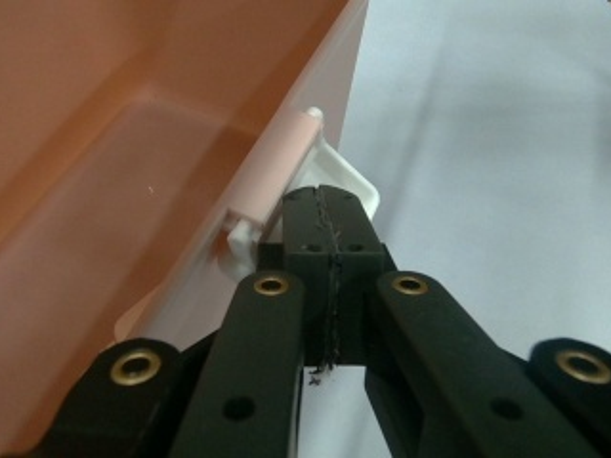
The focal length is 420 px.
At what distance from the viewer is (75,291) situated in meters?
0.21

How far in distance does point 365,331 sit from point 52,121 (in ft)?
0.74

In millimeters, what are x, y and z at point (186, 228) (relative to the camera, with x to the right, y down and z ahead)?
(-66, -1, 227)

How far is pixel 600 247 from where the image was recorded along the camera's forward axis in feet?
0.76

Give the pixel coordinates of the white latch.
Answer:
(354, 176)

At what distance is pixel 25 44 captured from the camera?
20.1cm

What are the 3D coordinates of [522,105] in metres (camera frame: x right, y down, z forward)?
(0.146, -0.083, 0.284)

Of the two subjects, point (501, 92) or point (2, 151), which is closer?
point (2, 151)

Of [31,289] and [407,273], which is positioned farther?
[31,289]

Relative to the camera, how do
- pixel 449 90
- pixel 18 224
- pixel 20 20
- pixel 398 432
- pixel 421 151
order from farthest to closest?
pixel 449 90 > pixel 421 151 > pixel 18 224 > pixel 20 20 > pixel 398 432

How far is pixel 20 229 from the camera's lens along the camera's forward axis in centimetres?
22.1

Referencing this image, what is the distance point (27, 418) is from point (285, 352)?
0.18m

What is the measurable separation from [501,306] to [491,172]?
86 mm

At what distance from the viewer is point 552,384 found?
0.06 metres

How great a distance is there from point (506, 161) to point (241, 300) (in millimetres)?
238

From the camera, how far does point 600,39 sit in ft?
1.06

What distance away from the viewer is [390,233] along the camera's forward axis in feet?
0.76

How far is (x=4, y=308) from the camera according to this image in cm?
20.0
